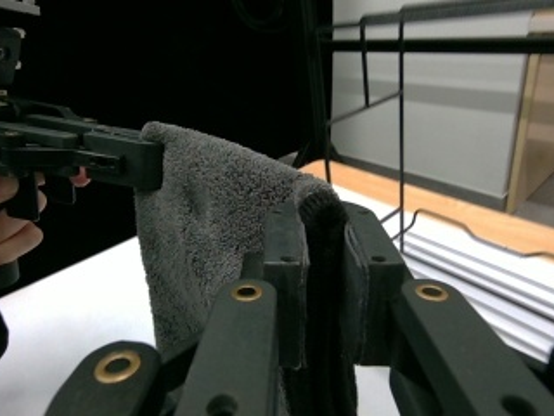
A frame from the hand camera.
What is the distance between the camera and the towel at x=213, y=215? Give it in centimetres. 16.2 cm
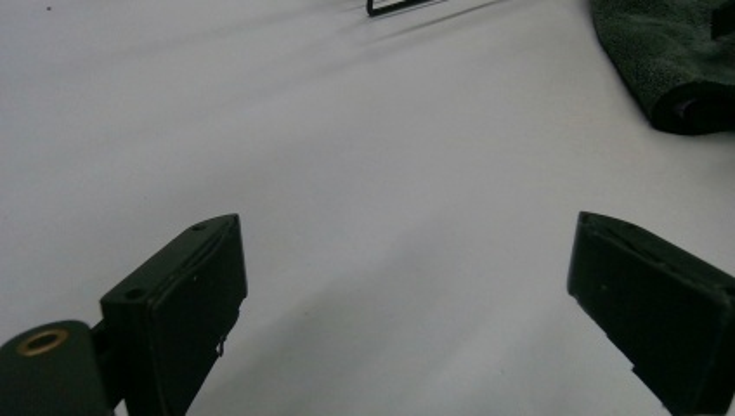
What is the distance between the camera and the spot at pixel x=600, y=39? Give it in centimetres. 28.3 cm
